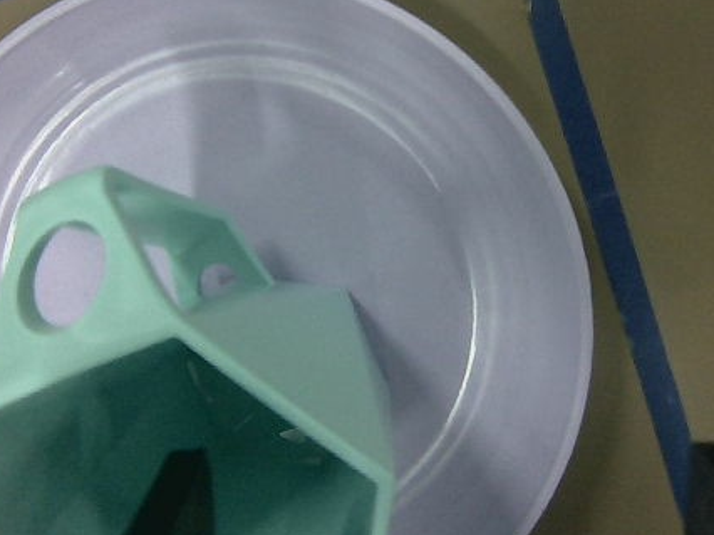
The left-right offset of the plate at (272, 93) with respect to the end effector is 4.9 centimetres to the left.
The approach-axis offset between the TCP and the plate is 9.9 centimetres.
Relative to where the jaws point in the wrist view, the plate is 7.6 centimetres up.
